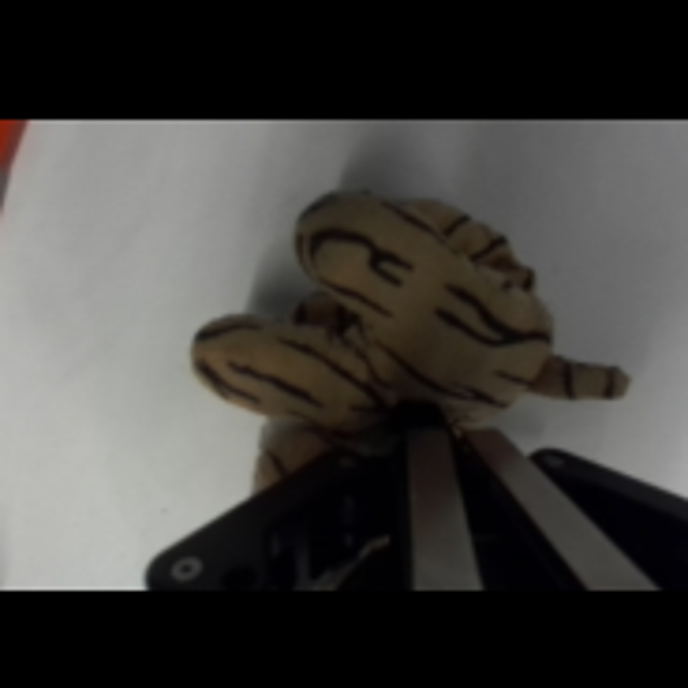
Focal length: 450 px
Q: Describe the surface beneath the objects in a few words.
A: A plain, pale grey or white surface.
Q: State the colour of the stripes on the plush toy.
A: The stripes are black or very dark brown.
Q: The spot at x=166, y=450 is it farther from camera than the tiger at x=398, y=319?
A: yes
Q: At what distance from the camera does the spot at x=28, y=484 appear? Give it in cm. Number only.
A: 17.6
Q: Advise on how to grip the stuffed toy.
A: Close the gripper gently around its soft, padded body so the fabric isn't pulled or torn.
